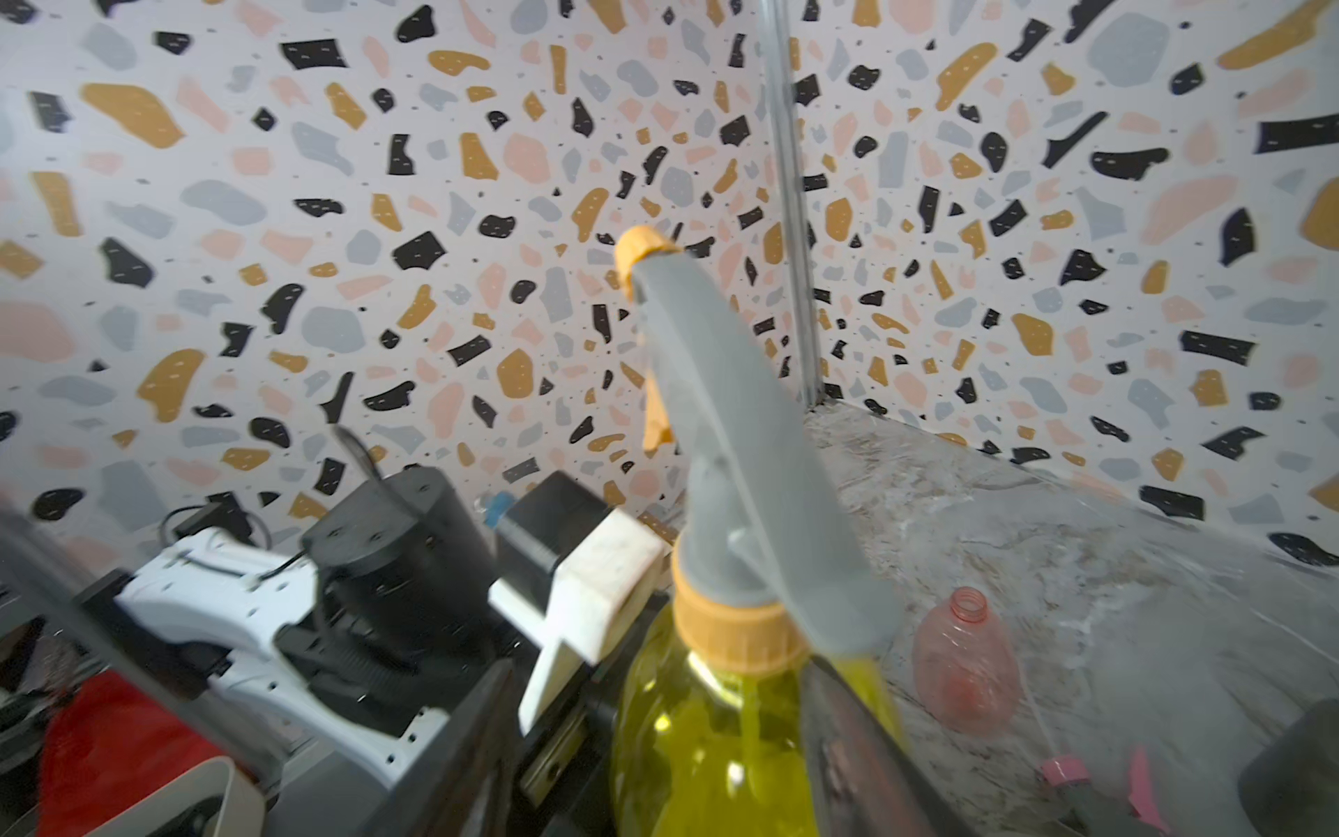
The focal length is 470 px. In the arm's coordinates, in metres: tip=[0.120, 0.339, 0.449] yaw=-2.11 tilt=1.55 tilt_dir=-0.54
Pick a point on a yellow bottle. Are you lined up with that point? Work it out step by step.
Yellow bottle: pixel (710, 747)
Going straight down, the gripper lands at: (689, 745)
Error right in the picture ≈ 0.004 m
Error up in the picture ≈ -0.001 m
Picture right, in the arm's axes = (cos(yaw), sin(yaw)) = (cos(-2.11), sin(-2.11)) = (-0.513, -0.858)
Picture up, in the arm's axes = (-sin(yaw), cos(yaw)) = (0.858, -0.513)
Move = error right * picture right + error up * picture up = 0.004 * (-0.513, -0.858) + (-0.001) * (0.858, -0.513) = (-0.003, -0.003) m
New position = tip + move = (0.120, 0.339) + (-0.003, -0.003) = (0.117, 0.336) m
Length of the move = sqrt((-0.003)^2 + (-0.003)^2) = 0.004 m
Lined up (within 0.02 m)? 0.004 < 0.02, so yes
